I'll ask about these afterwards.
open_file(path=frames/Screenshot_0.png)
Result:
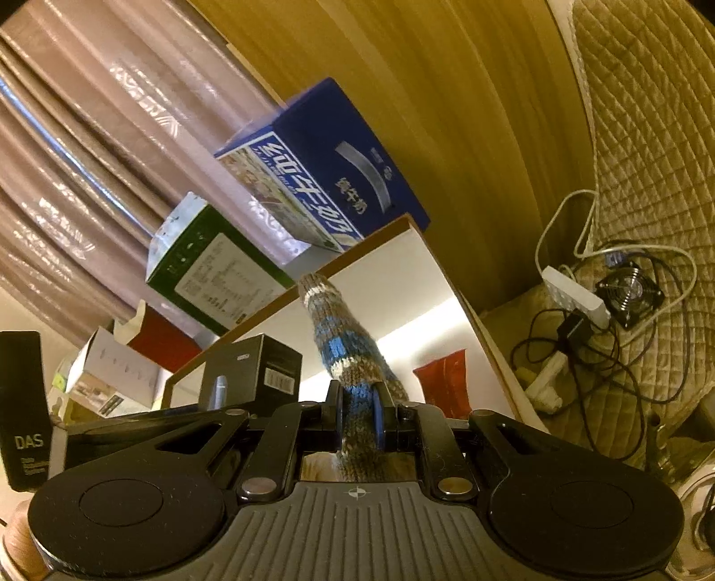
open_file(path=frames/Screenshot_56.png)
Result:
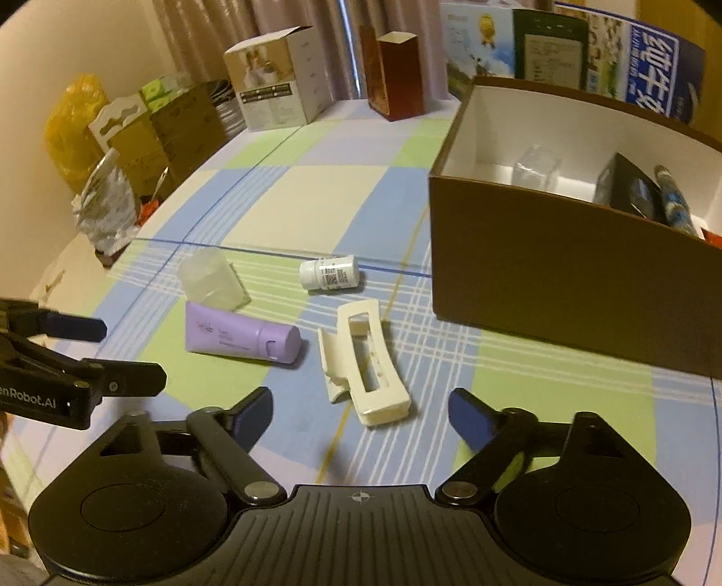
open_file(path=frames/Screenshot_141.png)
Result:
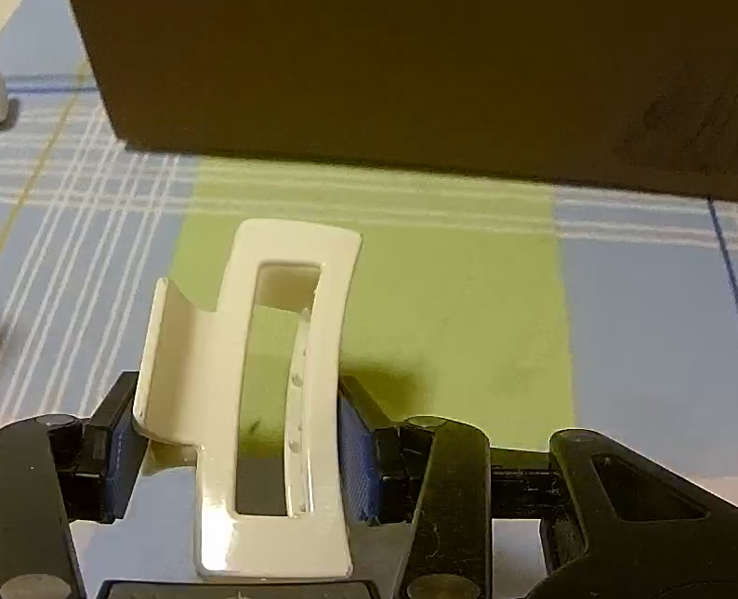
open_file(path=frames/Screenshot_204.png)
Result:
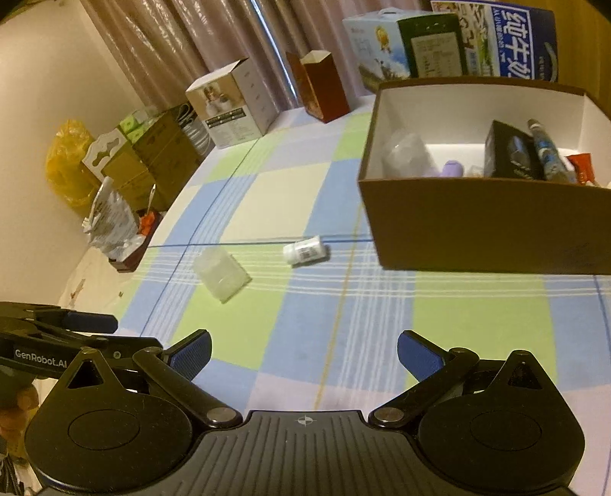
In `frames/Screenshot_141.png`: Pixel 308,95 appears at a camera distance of 25.3 cm.
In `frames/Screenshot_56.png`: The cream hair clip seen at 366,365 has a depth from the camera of 22.0 cm.
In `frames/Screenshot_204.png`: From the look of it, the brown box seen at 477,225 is 21.0 cm from the camera.
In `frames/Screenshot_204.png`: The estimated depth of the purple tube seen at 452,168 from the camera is 30.9 cm.
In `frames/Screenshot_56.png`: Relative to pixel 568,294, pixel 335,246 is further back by 14.5 cm.
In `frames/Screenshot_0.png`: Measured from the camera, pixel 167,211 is 120.1 cm away.
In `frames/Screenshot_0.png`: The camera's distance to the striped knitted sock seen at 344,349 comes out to 13.4 cm.
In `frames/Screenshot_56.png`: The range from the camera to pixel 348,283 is 27.7 cm.
